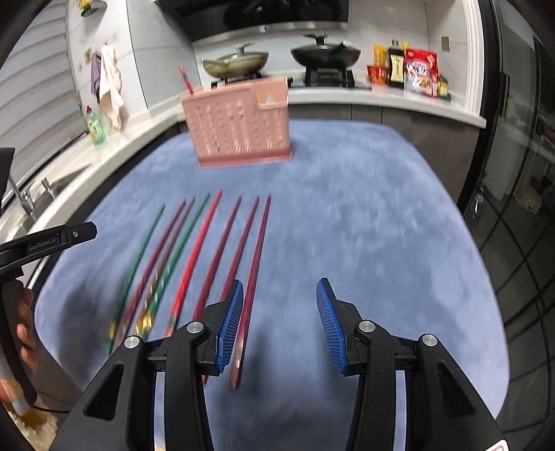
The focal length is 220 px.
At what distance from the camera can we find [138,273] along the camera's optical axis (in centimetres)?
22.4

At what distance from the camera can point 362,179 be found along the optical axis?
0.32 m

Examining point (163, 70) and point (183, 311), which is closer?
point (183, 311)

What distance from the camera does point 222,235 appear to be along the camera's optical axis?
257 millimetres

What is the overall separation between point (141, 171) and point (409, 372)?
23.28 inches

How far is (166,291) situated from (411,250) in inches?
10.72

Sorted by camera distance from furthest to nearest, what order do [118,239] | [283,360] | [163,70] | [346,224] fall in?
[163,70] → [118,239] → [346,224] → [283,360]

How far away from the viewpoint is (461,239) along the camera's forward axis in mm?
210

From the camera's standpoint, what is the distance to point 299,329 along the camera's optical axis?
0.550 ft

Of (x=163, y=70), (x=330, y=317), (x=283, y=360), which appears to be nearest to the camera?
(x=330, y=317)

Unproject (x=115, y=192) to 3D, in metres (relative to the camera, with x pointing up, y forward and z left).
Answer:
(0.081, 0.402, 0.377)

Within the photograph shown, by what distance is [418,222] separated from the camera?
0.784 ft

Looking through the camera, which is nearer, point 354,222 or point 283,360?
point 283,360

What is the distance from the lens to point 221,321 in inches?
3.20

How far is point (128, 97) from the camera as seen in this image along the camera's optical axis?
26.48 inches

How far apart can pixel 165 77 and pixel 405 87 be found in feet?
3.87

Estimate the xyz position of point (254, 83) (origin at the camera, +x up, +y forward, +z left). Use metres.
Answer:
(0.261, 0.336, 0.042)

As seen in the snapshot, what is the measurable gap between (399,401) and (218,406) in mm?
141

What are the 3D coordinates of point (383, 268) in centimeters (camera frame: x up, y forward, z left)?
(-4.3, 20.0, -10.7)

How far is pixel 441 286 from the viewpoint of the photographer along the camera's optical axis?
171 millimetres

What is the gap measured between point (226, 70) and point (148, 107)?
37.7 centimetres

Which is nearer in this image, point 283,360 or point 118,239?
point 283,360

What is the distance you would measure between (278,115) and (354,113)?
1.660 ft
